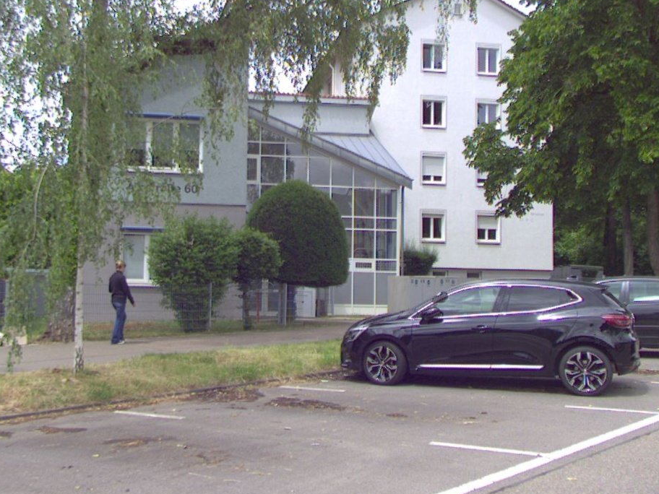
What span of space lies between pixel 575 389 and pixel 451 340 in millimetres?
1611

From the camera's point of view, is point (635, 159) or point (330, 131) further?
point (330, 131)

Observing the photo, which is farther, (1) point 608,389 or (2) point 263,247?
(2) point 263,247

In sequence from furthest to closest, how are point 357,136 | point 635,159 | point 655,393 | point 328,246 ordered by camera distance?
point 357,136
point 635,159
point 328,246
point 655,393

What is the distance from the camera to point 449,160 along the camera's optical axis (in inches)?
1364

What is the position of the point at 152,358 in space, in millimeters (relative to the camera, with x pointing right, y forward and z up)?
(-2678, 10616, -1627)

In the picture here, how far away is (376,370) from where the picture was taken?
401 inches

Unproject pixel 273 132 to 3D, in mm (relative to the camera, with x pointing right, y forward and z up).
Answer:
(-2174, 27509, 4209)

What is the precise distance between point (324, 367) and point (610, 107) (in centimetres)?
1550

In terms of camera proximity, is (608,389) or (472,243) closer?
(608,389)

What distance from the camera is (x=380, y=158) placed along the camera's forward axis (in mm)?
29630

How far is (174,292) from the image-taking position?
16718mm

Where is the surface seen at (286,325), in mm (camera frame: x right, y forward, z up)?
(-1128, 18530, -1959)

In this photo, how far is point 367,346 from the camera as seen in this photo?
1034 cm

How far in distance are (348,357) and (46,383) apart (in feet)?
14.0

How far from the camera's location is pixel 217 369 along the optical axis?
10.1m

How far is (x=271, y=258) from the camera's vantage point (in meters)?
18.0

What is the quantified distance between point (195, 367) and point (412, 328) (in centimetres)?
308

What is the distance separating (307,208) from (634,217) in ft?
102

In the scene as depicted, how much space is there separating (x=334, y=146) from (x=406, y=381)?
17910 mm

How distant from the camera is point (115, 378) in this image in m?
8.93

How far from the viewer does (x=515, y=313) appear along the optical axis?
373 inches

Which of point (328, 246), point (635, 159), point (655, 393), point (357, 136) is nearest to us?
point (655, 393)
